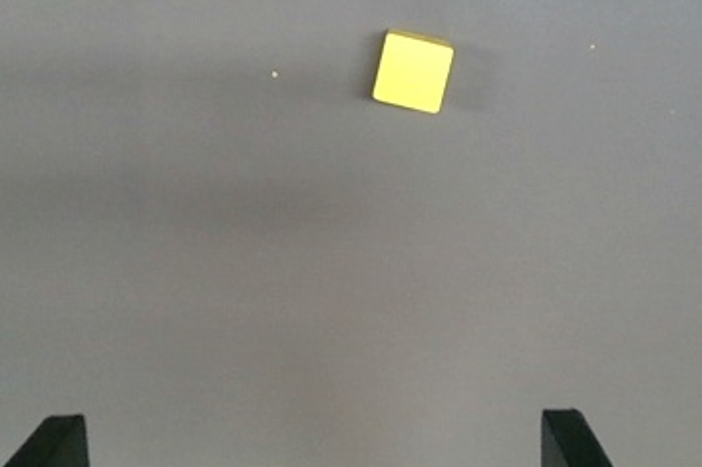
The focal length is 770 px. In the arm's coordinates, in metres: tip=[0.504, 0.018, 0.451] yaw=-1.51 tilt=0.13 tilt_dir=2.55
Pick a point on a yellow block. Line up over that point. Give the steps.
Yellow block: at (412, 74)
Going straight down, the gripper lands at: (390, 106)
Error right in the image ≈ 0.016 m
Error up in the image ≈ 0.024 m
Image right, in the arm's axes = (cos(yaw), sin(yaw)) = (cos(-1.51), sin(-1.51)) = (0.061, -0.998)
Image up, in the arm's axes = (-sin(yaw), cos(yaw)) = (0.998, 0.061)
Move = error right * image right + error up * image up = 0.016 * (0.061, -0.998) + 0.024 * (0.998, 0.061) = (0.025, -0.015) m
Goal = tip + move = (0.504, 0.018) + (0.025, -0.015) = (0.529, 0.003) m
Distance to move = sqrt(0.025^2 + (-0.015)^2) = 0.029 m
Lined up already (within 0.02 m)? 0.029 >= 0.02, so no
